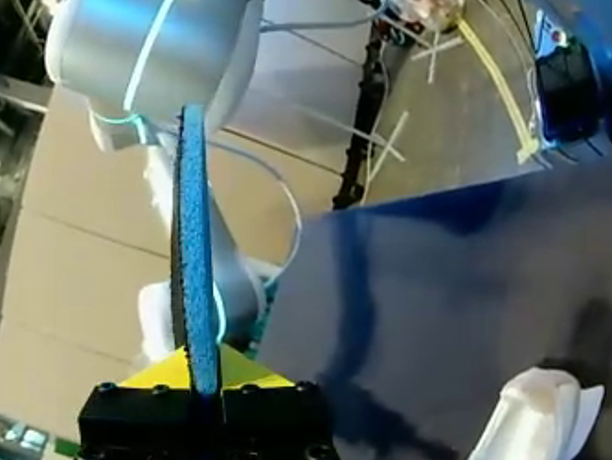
> Is the point at (487,11) located more distant from the camera compared to the point at (311,172)? (Y/N)
N.
> What's the camera's distance to the point at (350,269)? Reply in plain English.
The point at (350,269) sits 31.2 inches from the camera.
> What's the range from the camera to the point at (478,100)? Reply in plain English.
The camera sees the point at (478,100) at a depth of 62.0 inches.
